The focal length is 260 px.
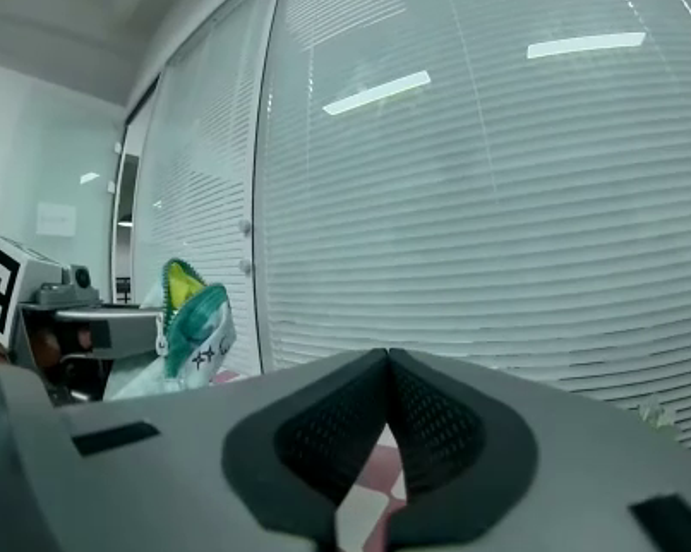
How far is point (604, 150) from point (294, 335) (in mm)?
691

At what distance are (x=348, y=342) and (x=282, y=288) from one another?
0.673 ft

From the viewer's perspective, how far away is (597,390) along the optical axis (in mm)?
276

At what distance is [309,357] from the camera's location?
58.2 centimetres

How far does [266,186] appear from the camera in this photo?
2.060ft

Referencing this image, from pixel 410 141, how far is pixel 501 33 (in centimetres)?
28.2

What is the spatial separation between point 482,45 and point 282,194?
538mm

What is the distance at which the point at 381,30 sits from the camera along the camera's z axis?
16.67 inches

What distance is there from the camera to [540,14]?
23.6cm

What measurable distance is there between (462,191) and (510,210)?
0.08m

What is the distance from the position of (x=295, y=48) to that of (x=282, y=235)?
0.54 meters

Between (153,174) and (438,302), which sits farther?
(153,174)

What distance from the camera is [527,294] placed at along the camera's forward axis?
33.2cm

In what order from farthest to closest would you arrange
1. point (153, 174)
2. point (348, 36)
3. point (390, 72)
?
1. point (153, 174)
2. point (348, 36)
3. point (390, 72)

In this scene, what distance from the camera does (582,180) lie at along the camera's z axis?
0.870ft

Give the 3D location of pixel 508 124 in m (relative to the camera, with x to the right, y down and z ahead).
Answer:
(0.257, -0.239, 0.316)

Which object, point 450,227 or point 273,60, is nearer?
point 450,227

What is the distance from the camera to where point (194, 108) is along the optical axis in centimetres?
90.2

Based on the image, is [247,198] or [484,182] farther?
[247,198]

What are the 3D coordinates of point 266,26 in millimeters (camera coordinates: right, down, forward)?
(-302, -795, 617)

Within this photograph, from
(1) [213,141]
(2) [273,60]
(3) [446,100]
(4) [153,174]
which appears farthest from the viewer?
(4) [153,174]

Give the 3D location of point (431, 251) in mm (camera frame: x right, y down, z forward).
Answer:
(142, -39, 413)

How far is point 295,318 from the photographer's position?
23.51 inches
